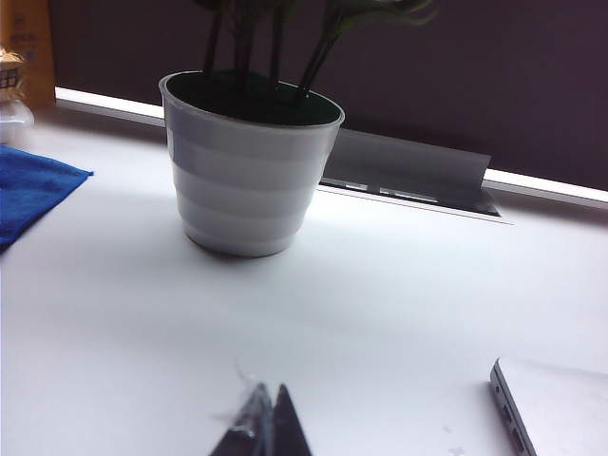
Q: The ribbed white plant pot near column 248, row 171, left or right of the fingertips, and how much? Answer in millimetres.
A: Probably 43mm left.
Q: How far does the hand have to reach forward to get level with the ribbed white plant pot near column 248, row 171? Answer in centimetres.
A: Something like 25.1cm.
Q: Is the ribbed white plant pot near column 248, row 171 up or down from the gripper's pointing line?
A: Shift down.
